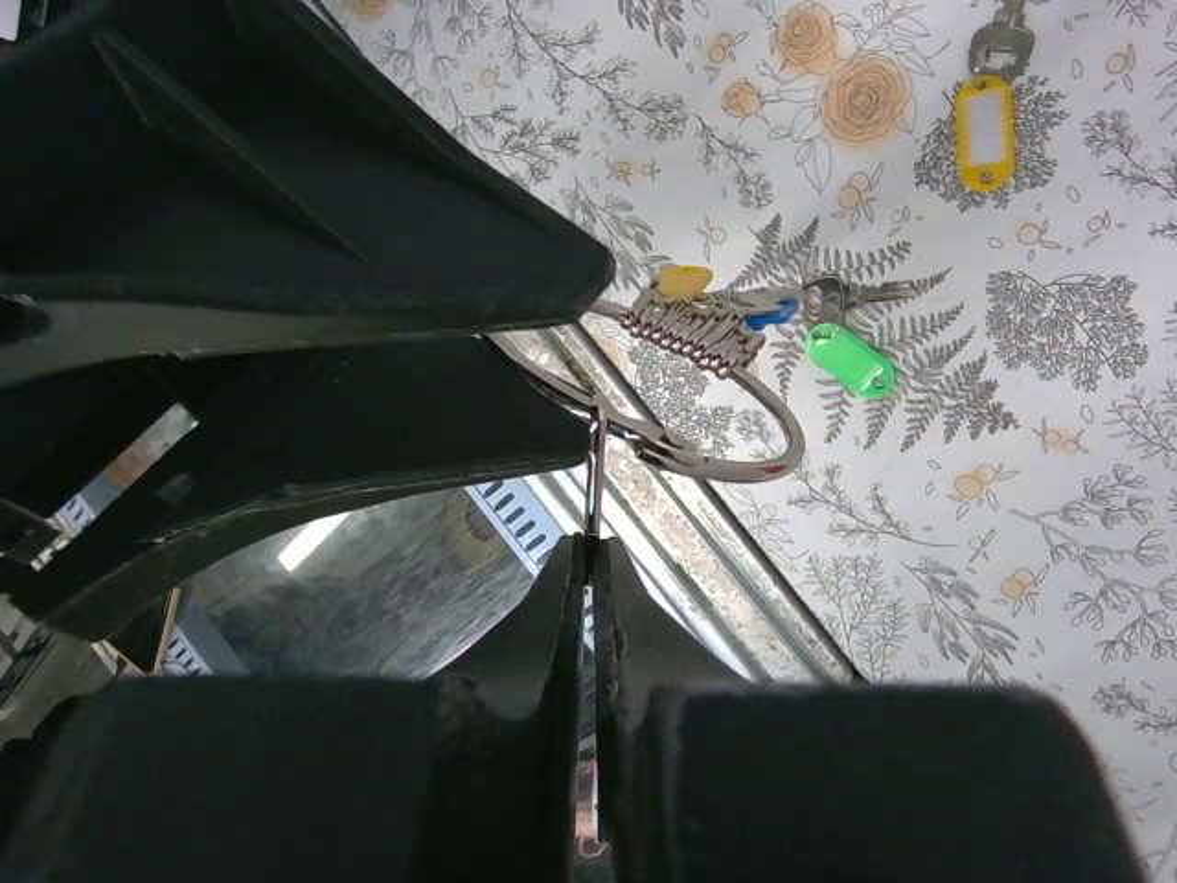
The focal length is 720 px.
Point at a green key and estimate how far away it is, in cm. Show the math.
Location: (835, 348)
Endpoints: (811, 331), (891, 390)
Size in the image = √((891 - 811)² + (390 - 331)²) = 99 px
Real size ≈ 5.0 cm
Depth = focal length · real size / size in the image = 720 · 5.0 / 99 = 36.4 cm
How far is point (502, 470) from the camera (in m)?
0.151
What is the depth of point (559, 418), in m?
0.156
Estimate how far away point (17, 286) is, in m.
0.087
